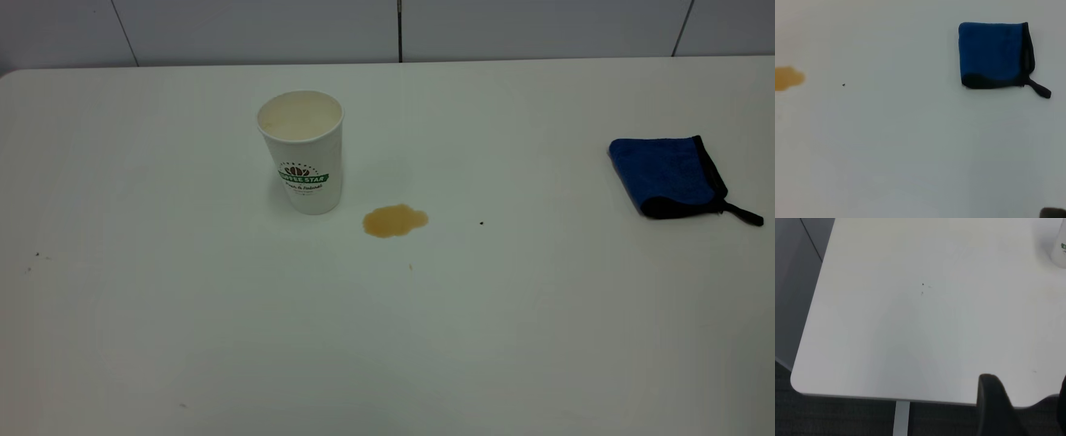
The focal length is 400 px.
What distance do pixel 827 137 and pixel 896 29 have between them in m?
0.215

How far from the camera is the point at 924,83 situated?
1.943ft

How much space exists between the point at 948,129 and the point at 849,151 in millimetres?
136

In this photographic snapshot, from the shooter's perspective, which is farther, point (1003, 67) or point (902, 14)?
point (902, 14)

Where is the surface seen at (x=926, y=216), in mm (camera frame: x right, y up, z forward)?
(8, -129, 480)

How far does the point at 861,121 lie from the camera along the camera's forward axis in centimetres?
56.0

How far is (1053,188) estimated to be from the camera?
1.612ft

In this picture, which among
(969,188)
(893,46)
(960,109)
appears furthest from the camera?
(893,46)

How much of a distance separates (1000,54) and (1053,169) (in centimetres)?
19.0

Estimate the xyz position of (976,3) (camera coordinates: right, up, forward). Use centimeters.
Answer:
(9.4, 17.7, 68.1)

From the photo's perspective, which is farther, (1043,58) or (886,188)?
(1043,58)

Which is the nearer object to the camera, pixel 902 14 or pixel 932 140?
pixel 932 140

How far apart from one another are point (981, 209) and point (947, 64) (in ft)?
0.754

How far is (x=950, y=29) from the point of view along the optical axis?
0.650 meters

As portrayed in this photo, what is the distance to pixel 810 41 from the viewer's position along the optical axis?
2.121ft

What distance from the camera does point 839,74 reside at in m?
0.608

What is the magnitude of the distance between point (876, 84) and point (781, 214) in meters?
0.219

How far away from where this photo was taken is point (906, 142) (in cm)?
53.8

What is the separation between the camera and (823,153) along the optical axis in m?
0.535

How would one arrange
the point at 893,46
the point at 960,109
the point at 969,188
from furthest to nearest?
the point at 893,46 → the point at 960,109 → the point at 969,188

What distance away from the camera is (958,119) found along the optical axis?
555 millimetres

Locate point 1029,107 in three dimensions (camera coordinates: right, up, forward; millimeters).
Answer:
(151, 2, 560)

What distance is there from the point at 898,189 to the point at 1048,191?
184mm
